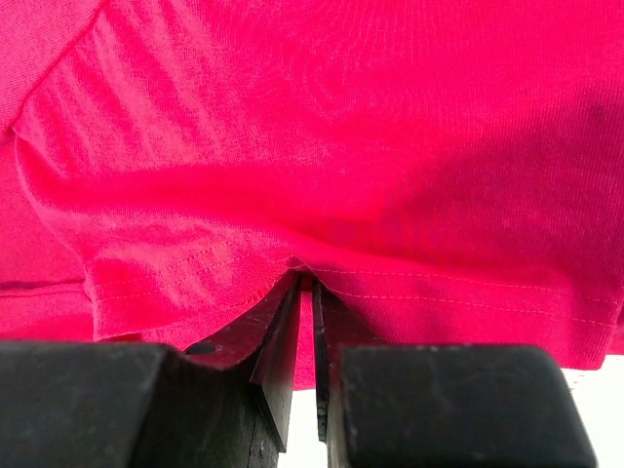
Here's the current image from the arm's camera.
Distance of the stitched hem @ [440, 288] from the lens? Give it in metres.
Around 0.128m.
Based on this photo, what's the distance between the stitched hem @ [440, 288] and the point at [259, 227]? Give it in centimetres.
Around 6.4cm.
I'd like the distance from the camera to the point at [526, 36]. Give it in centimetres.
Around 10.0cm.
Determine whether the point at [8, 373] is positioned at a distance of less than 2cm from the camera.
No.
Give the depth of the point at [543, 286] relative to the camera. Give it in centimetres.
Around 12.3cm.
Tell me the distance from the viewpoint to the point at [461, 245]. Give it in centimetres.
Around 12.4cm.
